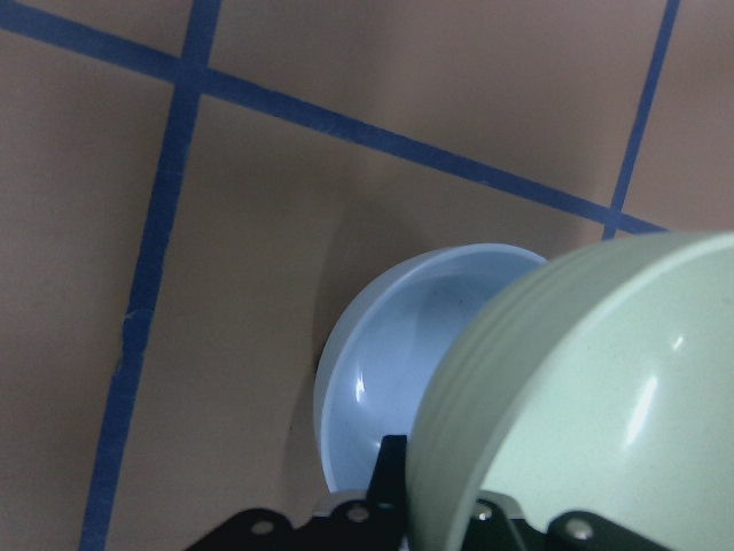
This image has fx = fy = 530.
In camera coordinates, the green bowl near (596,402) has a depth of 16 cm.
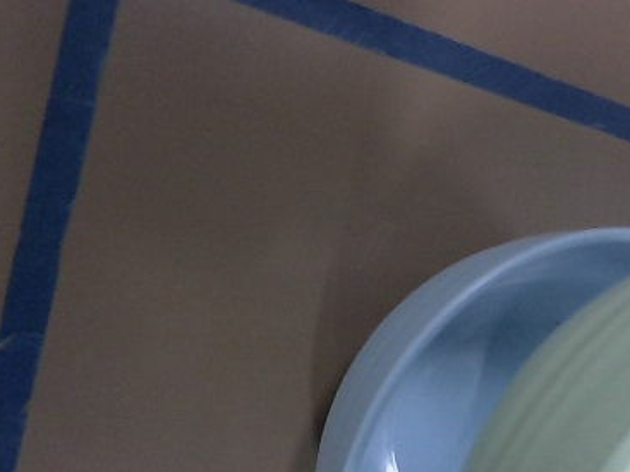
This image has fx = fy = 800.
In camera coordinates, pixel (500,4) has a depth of 22 cm.
